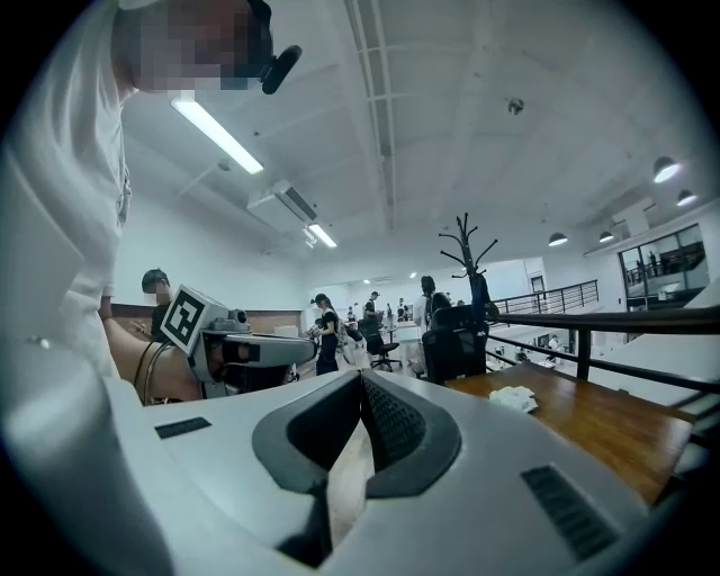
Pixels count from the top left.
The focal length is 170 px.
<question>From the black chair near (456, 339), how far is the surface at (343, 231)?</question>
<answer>4.01 m.</answer>
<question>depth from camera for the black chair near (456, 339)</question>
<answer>1.09 m.</answer>
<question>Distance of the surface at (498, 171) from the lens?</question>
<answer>2.45 m.</answer>
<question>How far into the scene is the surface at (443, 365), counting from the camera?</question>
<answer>1.15 m.</answer>
